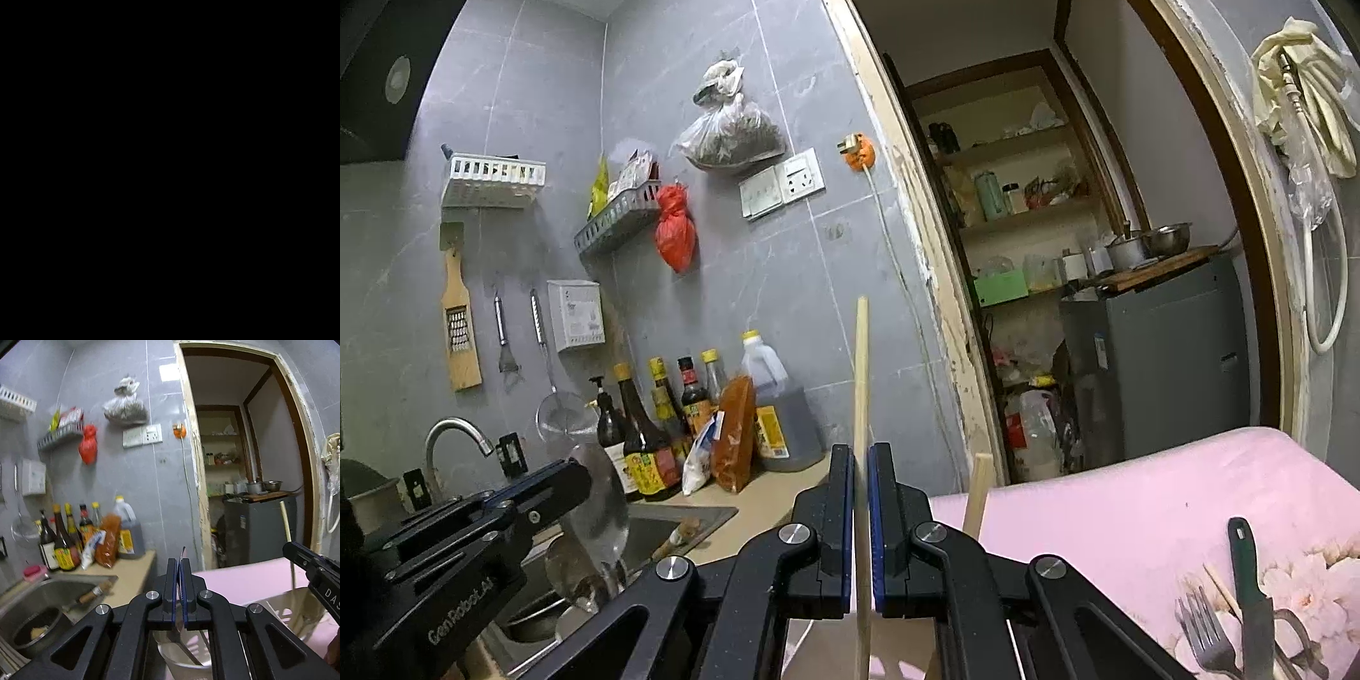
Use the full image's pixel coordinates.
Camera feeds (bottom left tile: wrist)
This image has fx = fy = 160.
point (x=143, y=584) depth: 42.9 cm
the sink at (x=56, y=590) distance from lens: 42.6 cm
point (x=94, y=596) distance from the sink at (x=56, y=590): 23.2 cm
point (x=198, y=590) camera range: 8.4 cm
